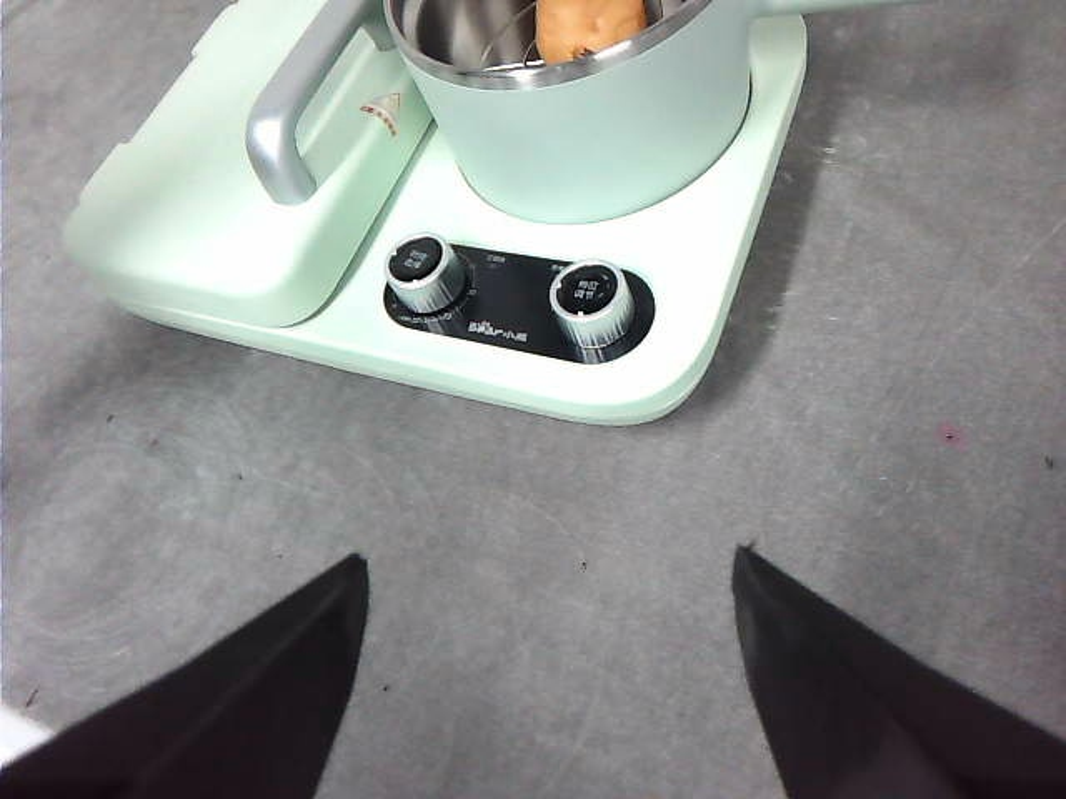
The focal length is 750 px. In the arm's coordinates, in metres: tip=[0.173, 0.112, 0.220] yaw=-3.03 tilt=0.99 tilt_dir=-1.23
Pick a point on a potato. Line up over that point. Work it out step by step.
Potato: pixel (587, 25)
Going straight down, the gripper lands at: (716, 755)
Gap right in the image: about -0.007 m
Gap up in the image: about 0.271 m
Image right, in the arm's axes = (cos(yaw), sin(yaw)) = (cos(-3.03), sin(-3.03)) = (-0.994, -0.111)
Image up, in the arm's axes = (-sin(yaw), cos(yaw)) = (0.111, -0.994)
Move = gap right * image right + gap up * image up = -0.007 * (-0.994, -0.111) + 0.271 * (0.111, -0.994) = (0.037, -0.269) m
Target = tip + move = (0.173, 0.112) + (0.037, -0.269) = (0.210, -0.157) m
Distance to move = sqrt(0.037^2 + (-0.269)^2) = 0.272 m
Lined up before the move (within 0.02 m)? 0.272 >= 0.02, so no
